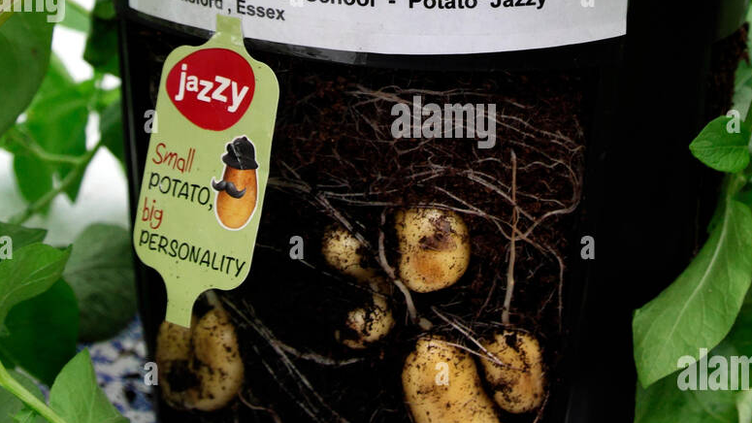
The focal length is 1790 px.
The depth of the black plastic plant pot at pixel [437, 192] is 70.3cm.
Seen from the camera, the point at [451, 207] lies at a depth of 70.6cm.
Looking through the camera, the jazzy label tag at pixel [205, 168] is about 71.9cm away.
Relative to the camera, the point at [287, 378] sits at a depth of 73.8cm.
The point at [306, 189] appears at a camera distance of 70.9cm.
